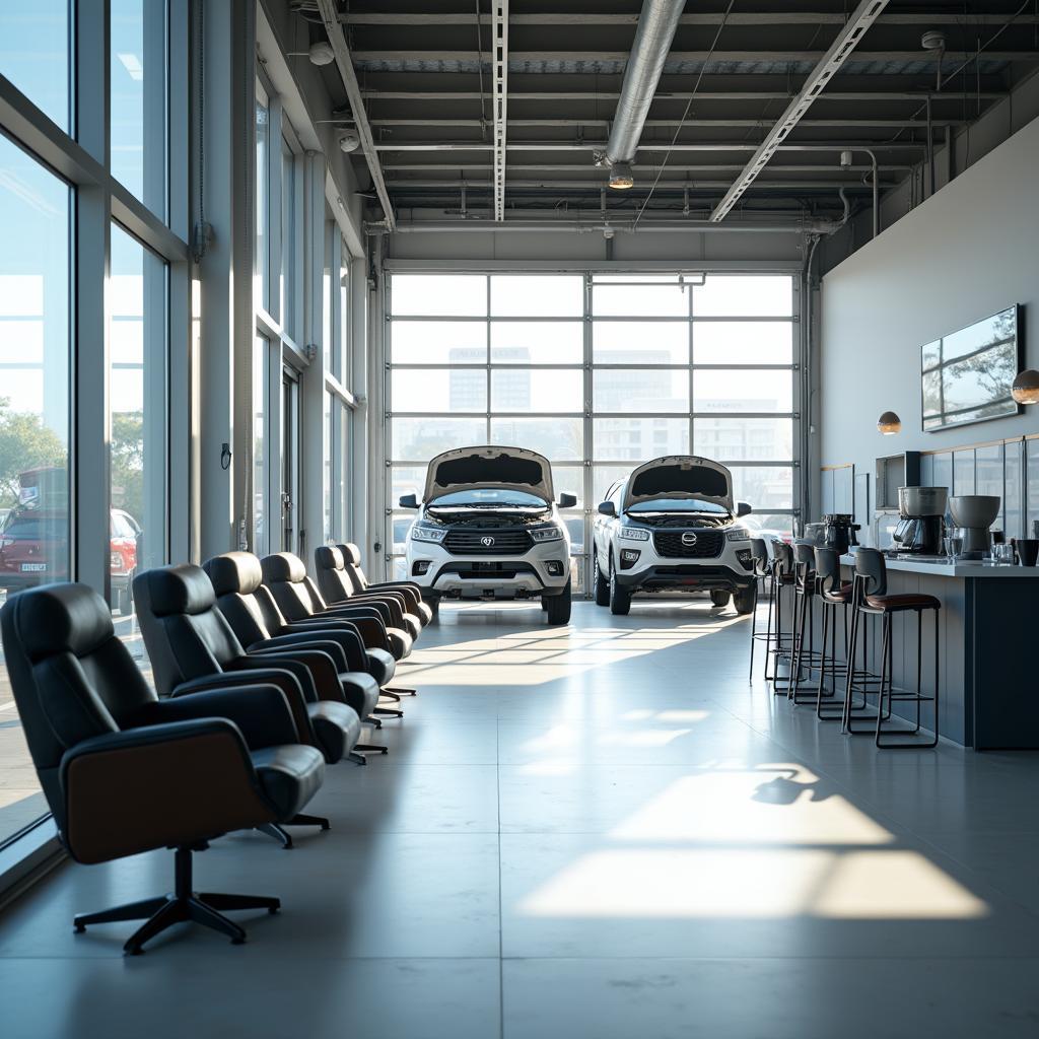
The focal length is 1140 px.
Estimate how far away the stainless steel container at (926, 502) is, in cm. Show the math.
Endpoints: (898, 502), (947, 502)
True span ≈ 27.2 cm
Span in the image = 947 - 898 = 49 px
Distance = focal length * true span / span in the image = 1140 * 27.2 / 49 = 632.8 cm
